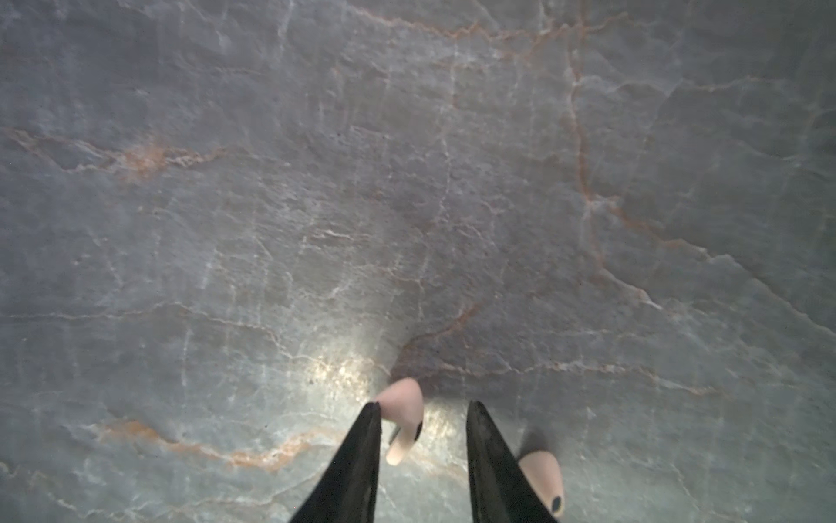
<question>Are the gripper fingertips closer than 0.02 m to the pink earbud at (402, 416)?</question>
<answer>yes</answer>
